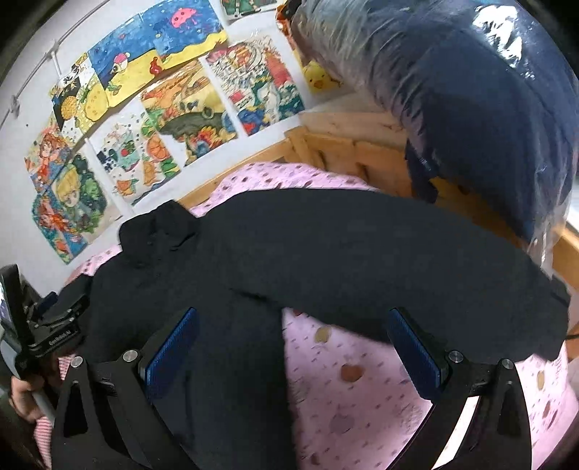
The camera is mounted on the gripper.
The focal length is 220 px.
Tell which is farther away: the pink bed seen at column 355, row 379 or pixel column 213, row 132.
Pixel column 213, row 132
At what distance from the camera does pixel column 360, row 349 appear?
14.6 cm
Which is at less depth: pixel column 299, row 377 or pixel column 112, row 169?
Pixel column 299, row 377
